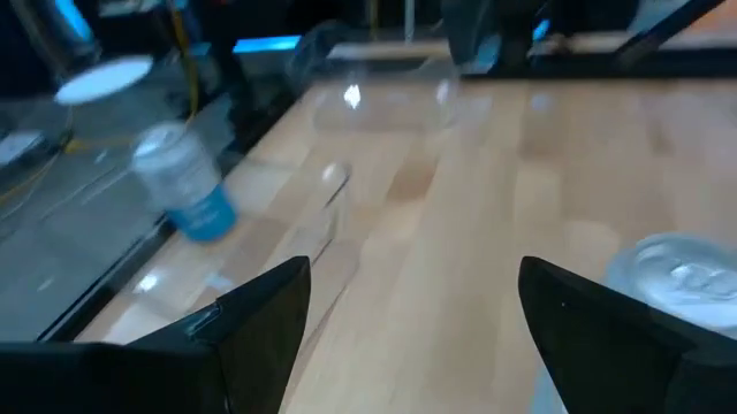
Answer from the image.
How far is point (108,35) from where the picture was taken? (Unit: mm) 3472
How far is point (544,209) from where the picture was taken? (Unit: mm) 382
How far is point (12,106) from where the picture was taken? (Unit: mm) 3339
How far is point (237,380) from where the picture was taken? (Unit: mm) 65
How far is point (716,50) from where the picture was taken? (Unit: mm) 530
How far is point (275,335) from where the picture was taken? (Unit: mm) 80
